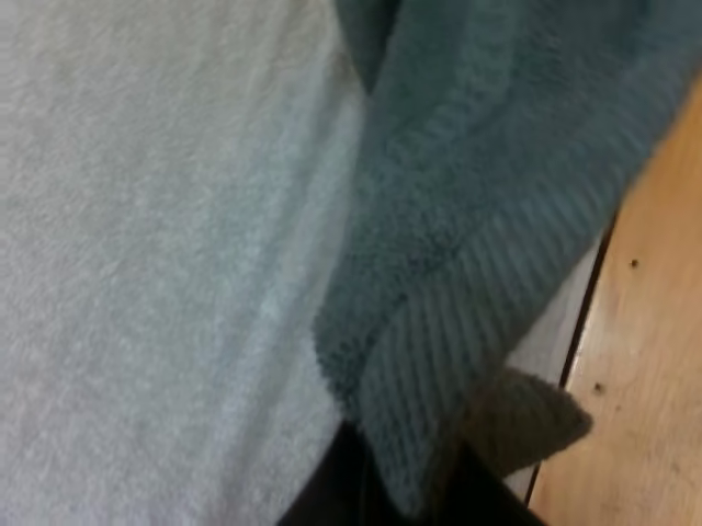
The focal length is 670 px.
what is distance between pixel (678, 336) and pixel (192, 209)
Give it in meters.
0.273
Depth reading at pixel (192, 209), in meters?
0.387
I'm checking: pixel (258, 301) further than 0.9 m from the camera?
no
